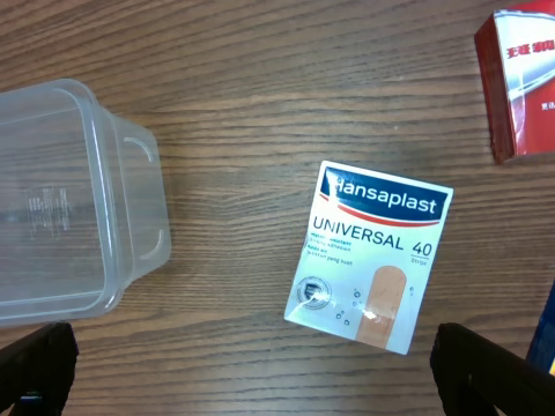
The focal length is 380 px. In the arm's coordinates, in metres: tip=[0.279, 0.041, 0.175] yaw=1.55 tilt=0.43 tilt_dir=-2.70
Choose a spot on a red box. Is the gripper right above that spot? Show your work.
Red box: pixel (548, 42)
Where the gripper would land: (300, 243)
Offset right in the image ≈ 0.141 m
Offset up in the image ≈ 0.123 m
Image right, in the arm's axes = (cos(yaw), sin(yaw)) = (cos(1.55), sin(1.55)) = (0.021, 1.000)
Image up, in the arm's axes = (-sin(yaw), cos(yaw)) = (-1.000, 0.021)
Move = offset right × image right + offset up × image up = 0.141 × (0.021, 1.000) + 0.123 × (-1.000, 0.021) = (-0.120, 0.144) m
Goal = tip + move = (0.279, 0.041) + (-0.120, 0.144) = (0.159, 0.185) m
Distance to move = √((-0.120)² + 0.144²) = 0.187 m
Lined up (within 0.02 m)? 0.187 ≥ 0.02, so no
